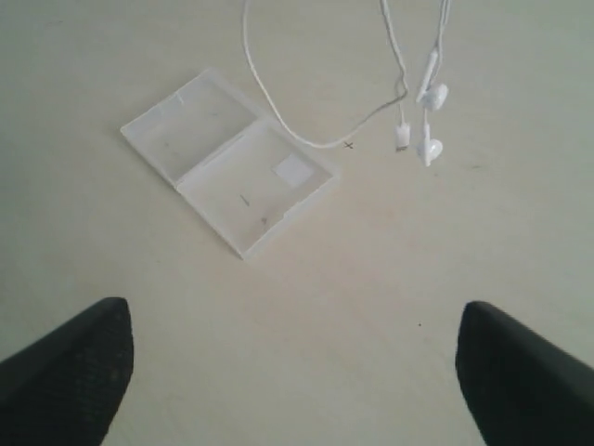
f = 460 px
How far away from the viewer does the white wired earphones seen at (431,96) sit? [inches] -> 16.9 in.
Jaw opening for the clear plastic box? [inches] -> 4.4 in.
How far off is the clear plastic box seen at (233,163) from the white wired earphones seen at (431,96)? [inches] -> 7.7 in.
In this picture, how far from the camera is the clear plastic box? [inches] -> 16.5 in.
